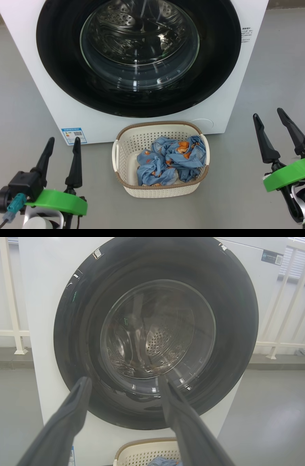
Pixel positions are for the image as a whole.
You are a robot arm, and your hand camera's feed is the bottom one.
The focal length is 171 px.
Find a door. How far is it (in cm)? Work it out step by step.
Pixel: (75, 332)
Edges: (54, 329), (256, 329)
Span in the image = 256 - 54 = 202 px
Actual span ≈ 46.1 cm
Depth = focal length × actual span / span in the image = 171 × 46.1 / 202 = 39.0 cm
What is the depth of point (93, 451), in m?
0.533
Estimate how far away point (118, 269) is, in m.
0.321
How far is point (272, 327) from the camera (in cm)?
154.0
